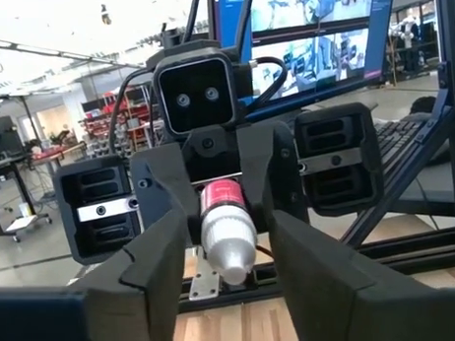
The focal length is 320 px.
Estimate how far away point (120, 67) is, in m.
5.38
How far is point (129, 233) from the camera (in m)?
0.20
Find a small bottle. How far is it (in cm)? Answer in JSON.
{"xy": [229, 233], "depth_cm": 9.6}
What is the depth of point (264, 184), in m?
0.13
